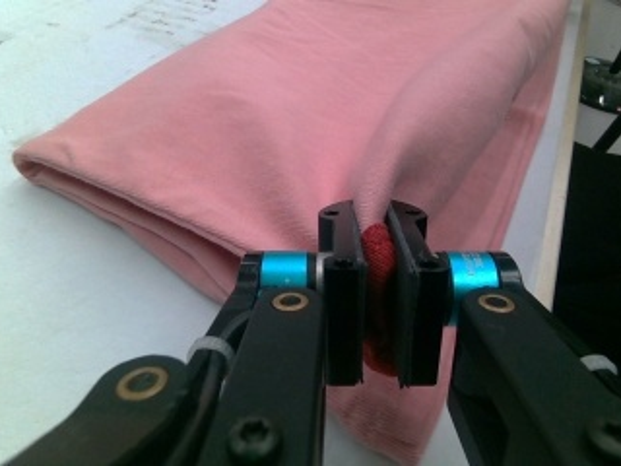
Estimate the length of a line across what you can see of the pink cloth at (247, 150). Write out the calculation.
Physical size ~ 24.6 cm
Edges: (51, 188), (550, 92)
Size in pixels = sqrt((550 - 51)**2 + (188 - 92)**2) = 508 px
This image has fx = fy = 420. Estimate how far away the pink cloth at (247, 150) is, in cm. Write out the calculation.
Distance from the camera = focal length * physical size / size in pixels = 420 * 24.6 / 508 = 20.3 cm
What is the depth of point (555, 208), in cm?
17.4
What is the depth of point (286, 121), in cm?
18.9
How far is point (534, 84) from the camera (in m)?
0.236
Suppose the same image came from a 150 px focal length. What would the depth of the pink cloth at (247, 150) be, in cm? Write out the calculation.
Distance from the camera = focal length * physical size / size in pixels = 150 * 24.6 / 508 = 7.3 cm
